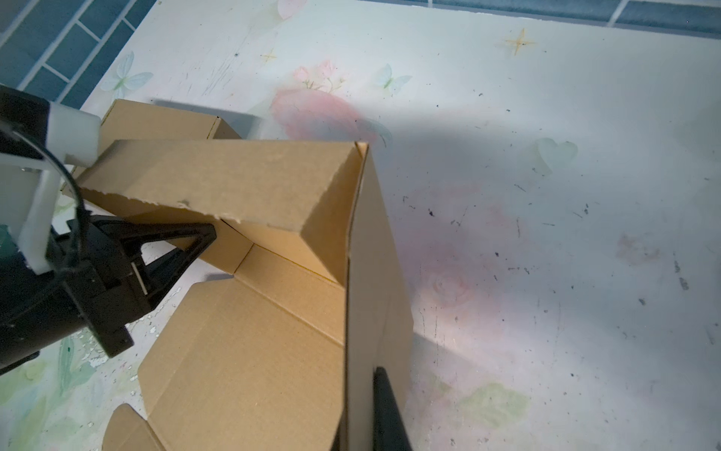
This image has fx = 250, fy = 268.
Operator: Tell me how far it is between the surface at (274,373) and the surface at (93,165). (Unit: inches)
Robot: 7.9 inches
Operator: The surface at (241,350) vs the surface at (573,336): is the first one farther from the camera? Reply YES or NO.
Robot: YES
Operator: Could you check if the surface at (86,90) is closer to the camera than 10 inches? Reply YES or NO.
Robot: NO
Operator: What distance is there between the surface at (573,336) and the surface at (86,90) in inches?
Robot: 33.0 inches
